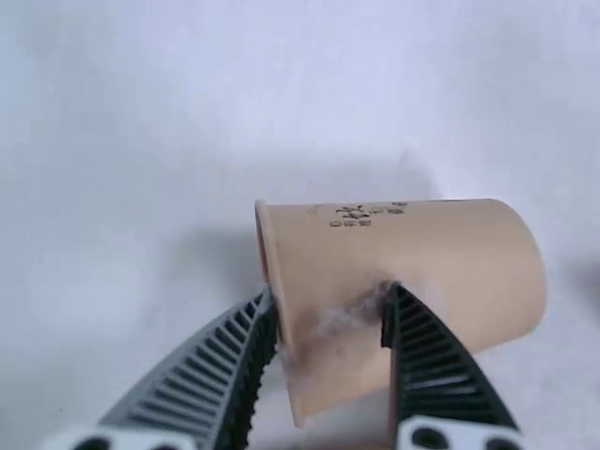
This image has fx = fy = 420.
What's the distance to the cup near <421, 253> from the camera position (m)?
approx. 0.135 m
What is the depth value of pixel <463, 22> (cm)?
approx. 17.4 cm
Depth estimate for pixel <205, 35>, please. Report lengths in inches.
approx. 6.8 in
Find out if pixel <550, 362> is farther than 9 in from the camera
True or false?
false
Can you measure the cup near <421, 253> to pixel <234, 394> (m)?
approx. 0.074 m
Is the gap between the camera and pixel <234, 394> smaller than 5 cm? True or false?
false
